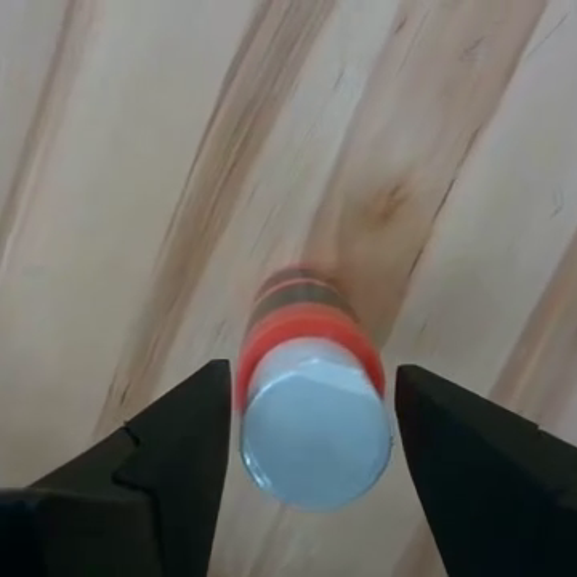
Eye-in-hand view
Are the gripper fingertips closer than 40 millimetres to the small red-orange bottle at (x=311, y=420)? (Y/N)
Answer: Y.
